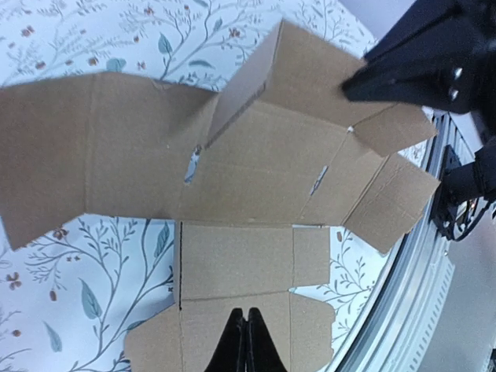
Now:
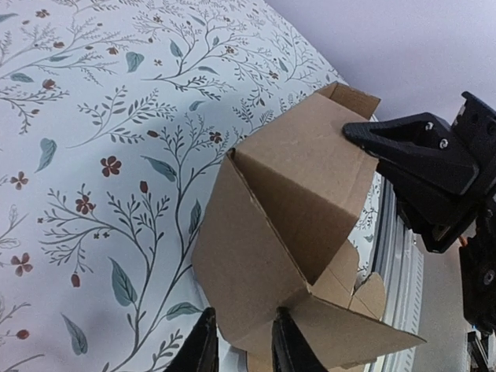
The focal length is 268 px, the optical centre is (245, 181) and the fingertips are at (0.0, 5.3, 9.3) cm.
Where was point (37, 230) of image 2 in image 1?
[23, 253]
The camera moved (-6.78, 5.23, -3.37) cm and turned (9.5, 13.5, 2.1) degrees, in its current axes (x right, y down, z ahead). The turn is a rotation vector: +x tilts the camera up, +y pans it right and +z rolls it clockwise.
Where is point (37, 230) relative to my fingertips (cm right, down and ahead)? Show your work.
Same point in image 1: (23, 253)
Lens distortion: too large to triangulate
Estimated depth ≈ 13.0 cm
Right of the camera ≈ -12.9 cm
Down from the camera ≈ 3.0 cm
Offset = (right, down, depth) − fingertips = (-12.9, 3.0, 13.0) − (0.0, 5.3, 9.3) = (-12.9, -2.3, 3.7) cm
Is that point where the fingertips would close? no
